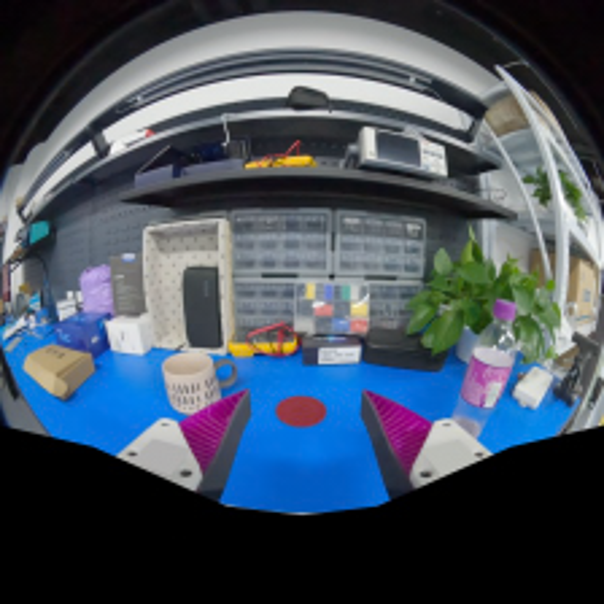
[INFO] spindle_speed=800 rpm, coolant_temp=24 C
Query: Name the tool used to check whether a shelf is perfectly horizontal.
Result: A spirit level.
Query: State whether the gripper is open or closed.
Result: The gripper is open.
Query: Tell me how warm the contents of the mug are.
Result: Can't tell from a photo.
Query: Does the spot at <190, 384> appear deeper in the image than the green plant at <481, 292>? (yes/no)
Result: No.
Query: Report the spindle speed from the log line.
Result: The spindle speed is 800 rpm.
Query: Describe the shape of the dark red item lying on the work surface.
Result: It is round and flat, like a disc.
